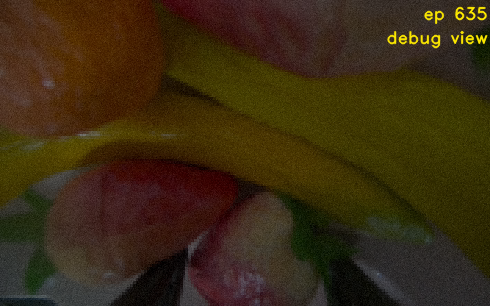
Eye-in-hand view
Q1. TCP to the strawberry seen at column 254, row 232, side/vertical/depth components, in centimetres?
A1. 0.3cm right, 2.7cm up and 1.4cm back.

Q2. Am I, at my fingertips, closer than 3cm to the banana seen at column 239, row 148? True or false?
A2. False.

